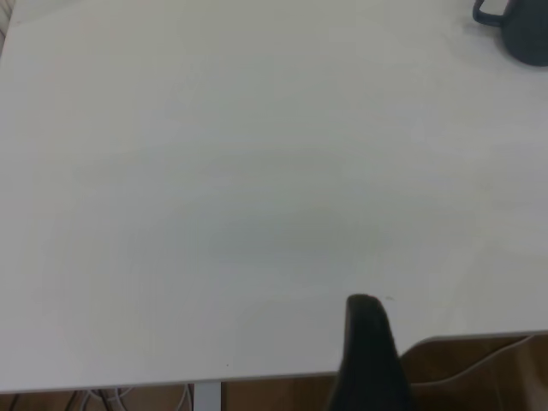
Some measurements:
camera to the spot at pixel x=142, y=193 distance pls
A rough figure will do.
The camera is 54 cm from the spot at pixel x=142, y=193.
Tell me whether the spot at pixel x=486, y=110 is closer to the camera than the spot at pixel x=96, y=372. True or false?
False
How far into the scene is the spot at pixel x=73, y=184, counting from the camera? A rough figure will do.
It's roughly 54 cm from the lens.
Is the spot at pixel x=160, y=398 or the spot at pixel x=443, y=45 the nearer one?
Going with the spot at pixel x=443, y=45.
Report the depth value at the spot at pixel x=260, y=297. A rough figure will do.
Roughly 49 cm from the viewpoint.
